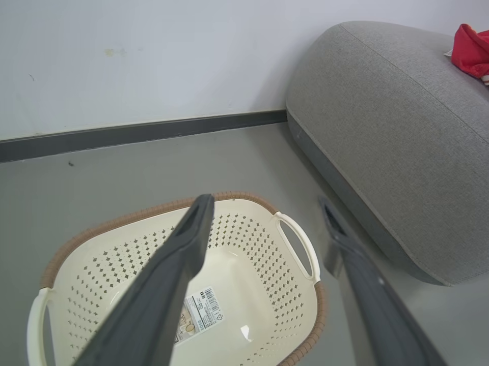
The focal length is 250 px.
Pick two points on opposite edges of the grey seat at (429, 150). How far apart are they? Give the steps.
Physical span ≈ 34.2 cm
Endpoints: (381, 248), (468, 75)
Span in pixels = sqrt((468 - 381)^2 + (248 - 75)^2) = 194 px
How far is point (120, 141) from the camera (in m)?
0.534
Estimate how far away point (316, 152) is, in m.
0.566
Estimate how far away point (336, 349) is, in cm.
41.8
